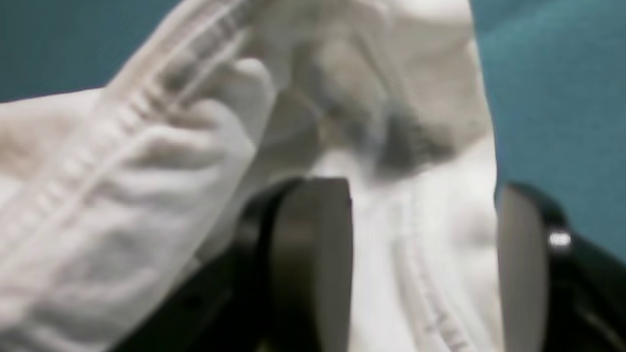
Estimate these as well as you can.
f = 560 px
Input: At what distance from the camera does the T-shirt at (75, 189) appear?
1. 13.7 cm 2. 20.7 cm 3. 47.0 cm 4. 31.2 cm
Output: 1.
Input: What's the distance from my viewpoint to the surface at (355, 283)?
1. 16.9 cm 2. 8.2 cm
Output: 1.
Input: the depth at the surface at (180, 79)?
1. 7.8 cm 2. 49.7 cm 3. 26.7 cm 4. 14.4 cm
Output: 4.
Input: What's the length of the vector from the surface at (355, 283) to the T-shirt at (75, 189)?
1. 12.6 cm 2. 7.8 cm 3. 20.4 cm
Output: 2.
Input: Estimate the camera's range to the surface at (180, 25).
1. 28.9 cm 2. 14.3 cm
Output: 2.
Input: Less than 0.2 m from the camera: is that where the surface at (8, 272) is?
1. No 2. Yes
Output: 2.
